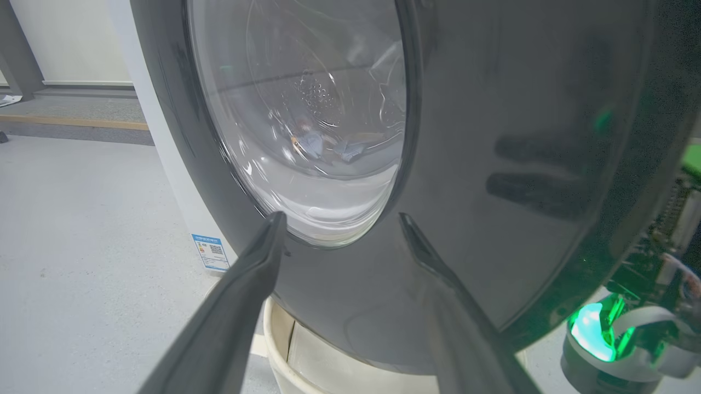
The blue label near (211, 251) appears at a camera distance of 59 centimeters.
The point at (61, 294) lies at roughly 60 centimeters from the camera.
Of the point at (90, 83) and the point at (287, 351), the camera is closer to the point at (287, 351).
